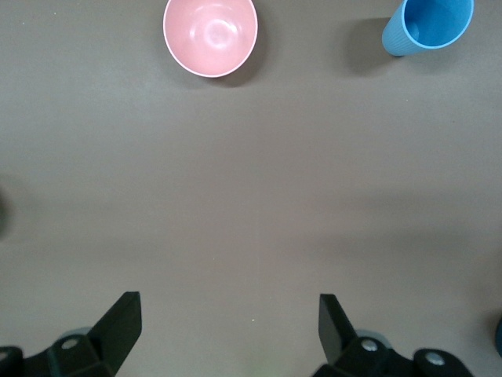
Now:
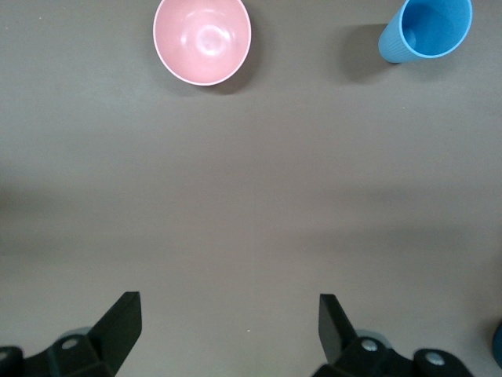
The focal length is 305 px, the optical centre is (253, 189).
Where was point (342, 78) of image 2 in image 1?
[346, 70]
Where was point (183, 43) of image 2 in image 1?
[192, 36]
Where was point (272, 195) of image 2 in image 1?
[277, 185]
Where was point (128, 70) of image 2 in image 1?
[138, 63]
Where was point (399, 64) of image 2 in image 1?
[402, 56]
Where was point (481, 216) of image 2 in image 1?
[484, 208]
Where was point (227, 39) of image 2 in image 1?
[235, 33]
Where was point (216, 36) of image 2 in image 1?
[223, 30]
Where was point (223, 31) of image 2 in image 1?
[231, 25]
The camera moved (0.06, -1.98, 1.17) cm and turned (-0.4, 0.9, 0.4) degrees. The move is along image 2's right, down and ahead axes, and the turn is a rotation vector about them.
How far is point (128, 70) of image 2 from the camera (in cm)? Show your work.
In image 1: (138, 63)
Lens distortion: small
Corrected for the turn = (138, 63) rotated by (0.4, -0.9, -0.4) degrees = (131, 61)
Disparity in y = 61 - 70 = -9 px, too small to triangulate
Depth: about 47.8 cm
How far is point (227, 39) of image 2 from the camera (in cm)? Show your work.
In image 1: (235, 33)
Lens distortion: small
Corrected for the turn = (235, 33) rotated by (0.4, -0.9, -0.4) degrees = (229, 30)
Disparity in y = 30 - 39 = -9 px, too small to triangulate
Depth: about 45.1 cm
